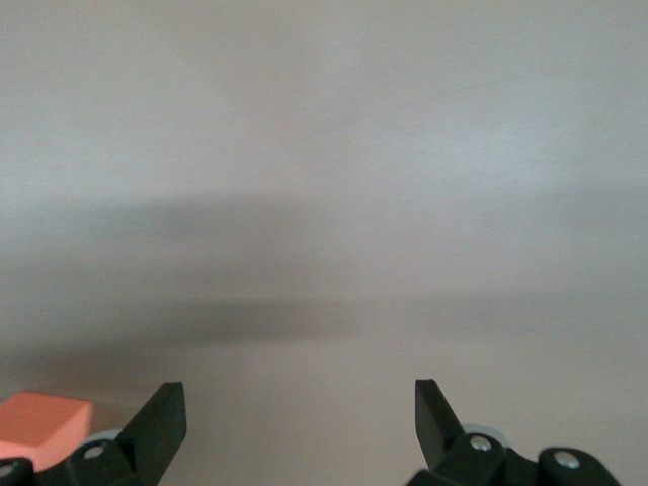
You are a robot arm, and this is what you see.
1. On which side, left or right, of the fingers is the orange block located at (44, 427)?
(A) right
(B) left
B
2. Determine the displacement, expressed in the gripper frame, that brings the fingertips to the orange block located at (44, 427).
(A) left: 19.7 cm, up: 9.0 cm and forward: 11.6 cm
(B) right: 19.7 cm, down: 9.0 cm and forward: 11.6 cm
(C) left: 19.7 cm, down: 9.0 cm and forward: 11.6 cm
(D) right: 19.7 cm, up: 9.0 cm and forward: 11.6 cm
C
